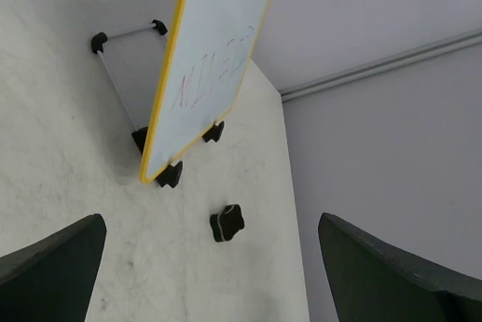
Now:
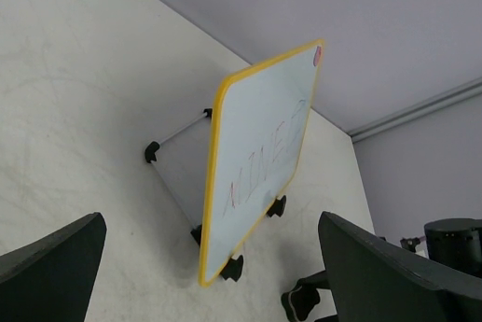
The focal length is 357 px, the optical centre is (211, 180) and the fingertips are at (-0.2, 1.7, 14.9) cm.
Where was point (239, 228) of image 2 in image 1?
[181, 134]
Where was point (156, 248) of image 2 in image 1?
[96, 139]
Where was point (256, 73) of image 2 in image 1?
out of view
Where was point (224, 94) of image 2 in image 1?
out of view
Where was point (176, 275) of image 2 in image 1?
[115, 171]
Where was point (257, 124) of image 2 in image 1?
[214, 24]
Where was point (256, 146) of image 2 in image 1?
[209, 49]
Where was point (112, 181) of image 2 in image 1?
[55, 59]
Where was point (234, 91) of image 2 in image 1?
out of view
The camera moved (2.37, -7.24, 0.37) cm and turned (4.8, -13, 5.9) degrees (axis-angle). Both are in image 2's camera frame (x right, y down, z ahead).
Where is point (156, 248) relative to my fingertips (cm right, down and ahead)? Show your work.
Match in image 1: (96, 139)
Lens distortion: small
With the camera's turn undone = (96, 139) rotated by (-4.8, 13, -5.9) degrees = (179, 178)
Disparity in y = 178 − 248 = -70 px
Pixels from centre = 178 − 180 = -2 px
Depth = (focal length × move down − pixels from centre × move ahead) / disparity = (357 × (-7.24) − (-2) × 0.37) / (-70) = (-2584.68 − (-0.74)) / (-70) = -2583.94 / (-70) = 36.9 cm
Right of the camera = (x − centre x) × depth / focal length = (156 − 211) × 36.9 / 357 = -5.7 cm
Down from the camera = (y − centre y) × depth / focal length = (248 − 180) × 36.9 / 357 = 7.0 cm
From the fingertips = (right, down, depth) − fingertips = (-5.7, 7.0, 36.9) − (-0.2, 1.7, 14.9) = (-5.5, 5.3, 22.0) cm
Between the fingers? no
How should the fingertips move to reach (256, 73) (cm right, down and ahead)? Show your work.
Match in image 1: out of view, so can't triangulate
Depth ≈ 29.9 cm
Right of the camera = (x − centre x) × depth / focal length = (256 − 211) × 29.9 / 357 = 3.8 cm
Down from the camera = (y − centre y) × depth / focal length = (73 − 180) × 29.9 / 357 = -9.0 cm
From the fingertips = (right, down, depth) − fingertips = (3.8, -9.0, 29.9) − (-0.2, 1.7, 14.9) = (4.0, -10.7, 15.0) cm
Between the fingers? no
